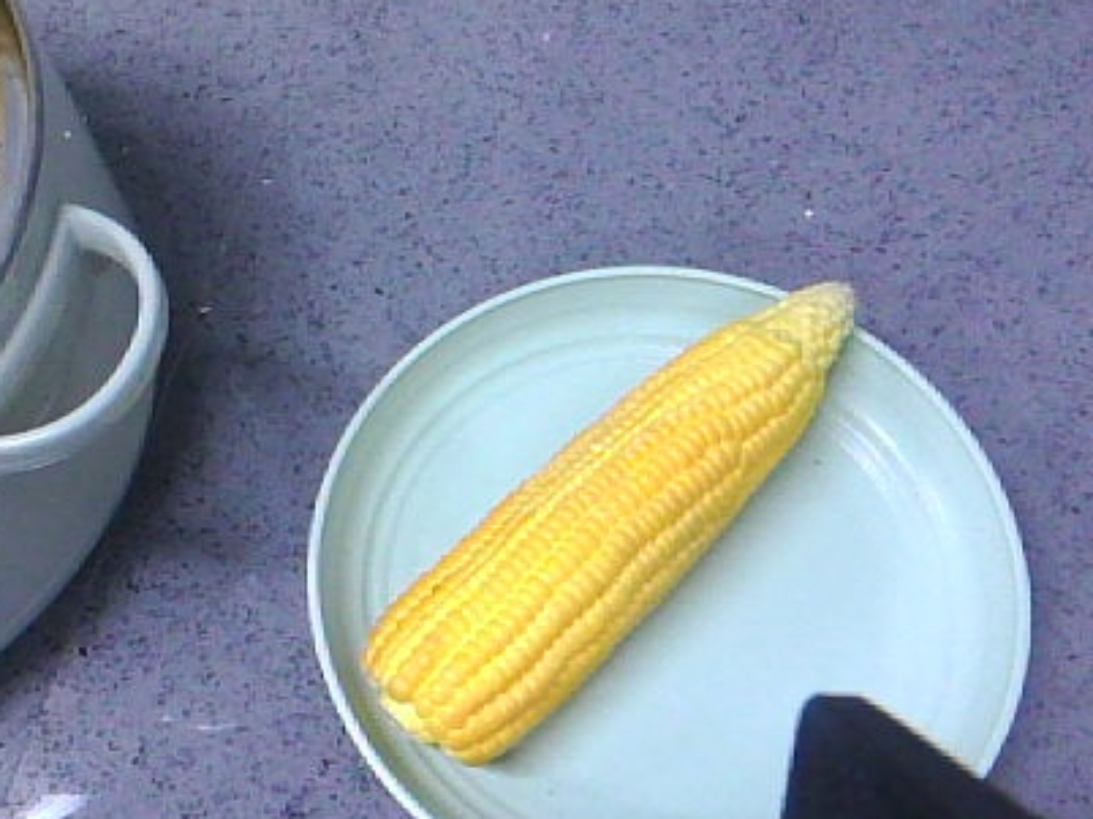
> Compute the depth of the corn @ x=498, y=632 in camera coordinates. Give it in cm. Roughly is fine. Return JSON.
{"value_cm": 35}
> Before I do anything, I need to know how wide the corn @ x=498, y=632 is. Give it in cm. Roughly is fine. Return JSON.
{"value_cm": 5}
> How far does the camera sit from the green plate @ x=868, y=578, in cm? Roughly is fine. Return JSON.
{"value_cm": 39}
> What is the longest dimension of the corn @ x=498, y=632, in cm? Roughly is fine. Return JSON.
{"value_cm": 18}
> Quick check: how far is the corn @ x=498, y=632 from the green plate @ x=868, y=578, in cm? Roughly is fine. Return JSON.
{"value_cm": 12}
